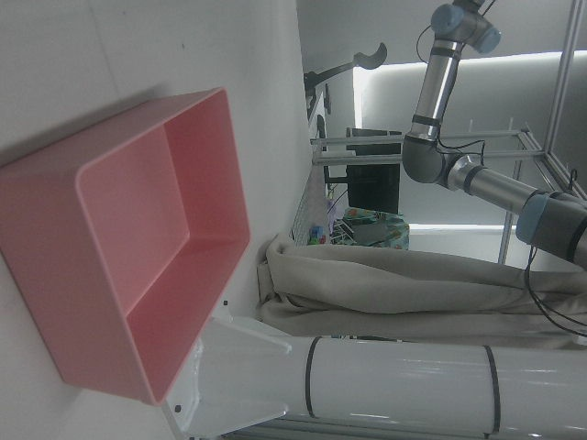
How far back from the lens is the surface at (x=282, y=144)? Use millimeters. 1294
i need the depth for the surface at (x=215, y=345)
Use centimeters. 68.2
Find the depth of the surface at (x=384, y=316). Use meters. 1.002
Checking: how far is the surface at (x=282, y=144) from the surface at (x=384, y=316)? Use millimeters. 601
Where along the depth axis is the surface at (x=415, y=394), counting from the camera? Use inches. 23.4
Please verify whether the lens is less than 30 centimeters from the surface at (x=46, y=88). No.
